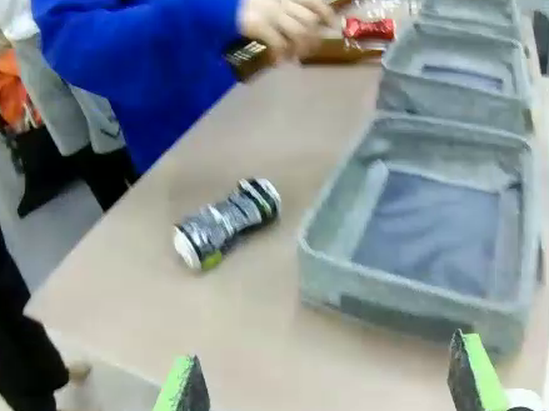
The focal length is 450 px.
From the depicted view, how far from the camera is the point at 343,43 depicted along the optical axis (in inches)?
35.25

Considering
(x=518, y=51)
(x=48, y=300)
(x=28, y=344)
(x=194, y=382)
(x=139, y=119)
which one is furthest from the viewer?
(x=28, y=344)

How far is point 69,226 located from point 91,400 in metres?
0.93

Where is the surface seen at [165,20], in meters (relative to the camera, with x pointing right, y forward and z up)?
(-0.129, 0.515, 0.229)

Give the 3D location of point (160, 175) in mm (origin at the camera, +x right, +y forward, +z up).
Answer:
(-174, 683, 47)

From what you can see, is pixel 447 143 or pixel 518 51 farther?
pixel 518 51

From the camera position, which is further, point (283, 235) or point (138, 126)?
point (138, 126)

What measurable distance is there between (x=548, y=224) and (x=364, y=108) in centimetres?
35.7

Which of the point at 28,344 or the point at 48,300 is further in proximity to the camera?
the point at 28,344

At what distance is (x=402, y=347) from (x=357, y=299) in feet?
0.22

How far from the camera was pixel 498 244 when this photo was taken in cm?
47.4

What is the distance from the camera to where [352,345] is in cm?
41.9

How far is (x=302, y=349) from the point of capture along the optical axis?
42.4cm

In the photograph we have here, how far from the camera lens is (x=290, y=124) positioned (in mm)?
731

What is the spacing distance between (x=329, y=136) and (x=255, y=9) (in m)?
0.26

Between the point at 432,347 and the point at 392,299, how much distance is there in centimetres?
7.1

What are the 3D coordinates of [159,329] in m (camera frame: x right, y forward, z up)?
(-0.123, 0.465, -0.133)

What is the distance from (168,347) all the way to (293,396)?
14.2 cm

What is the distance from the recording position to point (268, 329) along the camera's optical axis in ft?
1.47

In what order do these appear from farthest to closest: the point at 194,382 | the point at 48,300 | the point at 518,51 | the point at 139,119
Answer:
the point at 139,119, the point at 518,51, the point at 48,300, the point at 194,382

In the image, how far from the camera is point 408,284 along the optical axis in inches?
14.53

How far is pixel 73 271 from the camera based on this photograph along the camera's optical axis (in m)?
0.55

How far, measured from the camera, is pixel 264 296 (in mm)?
480
